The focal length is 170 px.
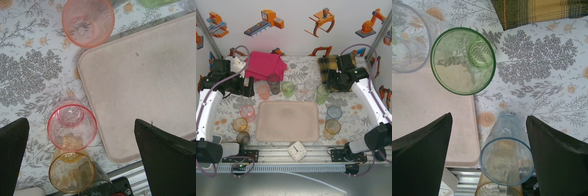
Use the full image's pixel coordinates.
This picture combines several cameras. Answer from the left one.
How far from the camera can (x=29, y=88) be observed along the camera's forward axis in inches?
13.44

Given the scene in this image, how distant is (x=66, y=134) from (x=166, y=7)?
331 millimetres

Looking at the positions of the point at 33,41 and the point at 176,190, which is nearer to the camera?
the point at 176,190

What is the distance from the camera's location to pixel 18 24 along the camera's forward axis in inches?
12.37

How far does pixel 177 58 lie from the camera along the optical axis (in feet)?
1.272

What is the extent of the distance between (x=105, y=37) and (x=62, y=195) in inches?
14.63

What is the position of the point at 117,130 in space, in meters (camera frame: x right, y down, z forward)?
(0.043, 0.074, 0.395)

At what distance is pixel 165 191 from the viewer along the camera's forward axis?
0.319 feet

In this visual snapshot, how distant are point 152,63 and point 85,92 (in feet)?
0.513

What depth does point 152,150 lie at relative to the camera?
4.50 inches

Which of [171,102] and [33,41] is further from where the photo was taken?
[171,102]

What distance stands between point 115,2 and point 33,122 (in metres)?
0.274

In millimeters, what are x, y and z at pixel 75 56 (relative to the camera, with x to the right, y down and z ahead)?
(-46, -85, 348)

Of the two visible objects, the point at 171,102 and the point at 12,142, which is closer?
the point at 12,142

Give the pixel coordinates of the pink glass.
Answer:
[72,127]

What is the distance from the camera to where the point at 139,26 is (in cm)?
36.2

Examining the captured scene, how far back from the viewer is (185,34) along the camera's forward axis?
381mm

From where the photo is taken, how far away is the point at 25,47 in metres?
0.325
